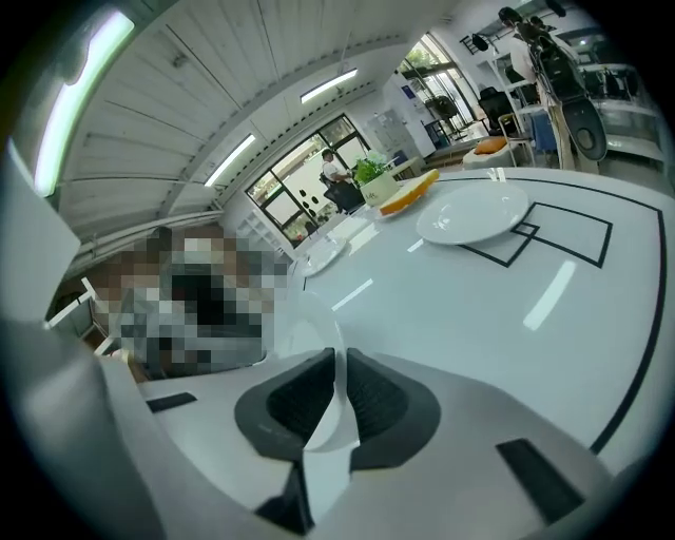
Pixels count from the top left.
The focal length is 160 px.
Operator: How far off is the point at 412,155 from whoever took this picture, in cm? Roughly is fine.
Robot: 333 cm
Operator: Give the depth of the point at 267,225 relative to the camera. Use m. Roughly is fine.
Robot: 3.78 m
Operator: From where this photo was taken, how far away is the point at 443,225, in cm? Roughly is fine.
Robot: 19 cm
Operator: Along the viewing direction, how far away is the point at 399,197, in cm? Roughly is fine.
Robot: 29 cm
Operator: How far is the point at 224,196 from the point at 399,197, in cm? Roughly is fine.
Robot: 479 cm
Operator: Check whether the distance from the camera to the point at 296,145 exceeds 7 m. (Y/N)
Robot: N
